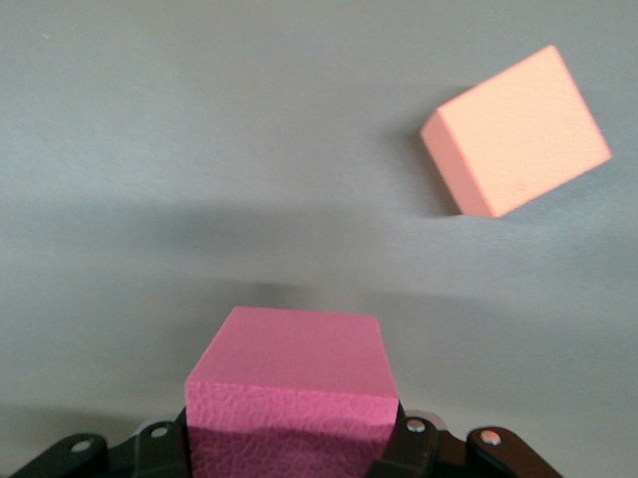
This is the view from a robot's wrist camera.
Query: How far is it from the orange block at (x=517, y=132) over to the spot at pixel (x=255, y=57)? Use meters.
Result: 0.165 meters
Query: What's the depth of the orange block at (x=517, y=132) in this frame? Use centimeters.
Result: 18.2 centimeters
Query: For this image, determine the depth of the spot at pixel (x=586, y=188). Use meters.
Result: 0.242 meters
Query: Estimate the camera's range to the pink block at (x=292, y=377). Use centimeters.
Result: 11.3 centimeters
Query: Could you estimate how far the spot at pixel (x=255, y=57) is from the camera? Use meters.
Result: 0.254 meters
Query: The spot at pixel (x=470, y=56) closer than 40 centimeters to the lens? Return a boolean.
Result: true
